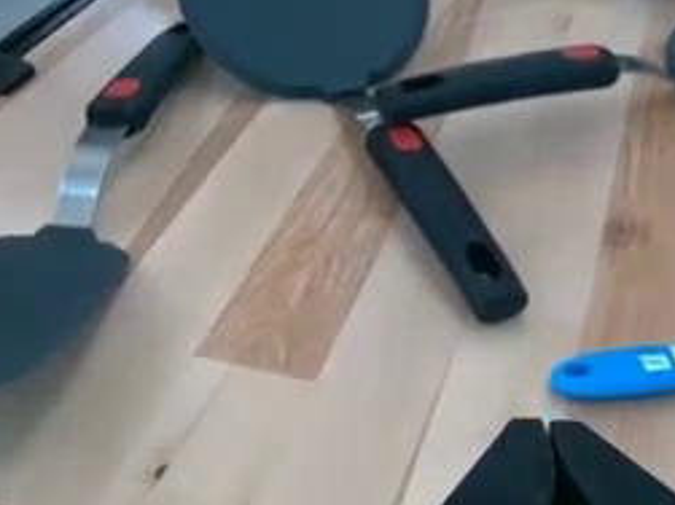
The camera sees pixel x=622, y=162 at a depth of 0.404 m.
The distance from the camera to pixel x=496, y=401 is 0.296 m.
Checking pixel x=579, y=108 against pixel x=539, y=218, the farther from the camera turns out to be pixel x=579, y=108.
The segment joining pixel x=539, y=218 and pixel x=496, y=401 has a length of 0.106 m.
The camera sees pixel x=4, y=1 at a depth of 2.522 m.
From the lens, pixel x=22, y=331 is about 0.294 m away.
